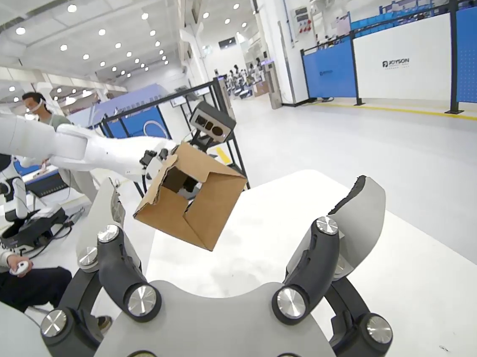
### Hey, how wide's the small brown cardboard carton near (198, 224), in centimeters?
Looks like 8.1 cm.

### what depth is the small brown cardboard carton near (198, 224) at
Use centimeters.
Estimated at 19.5 cm.

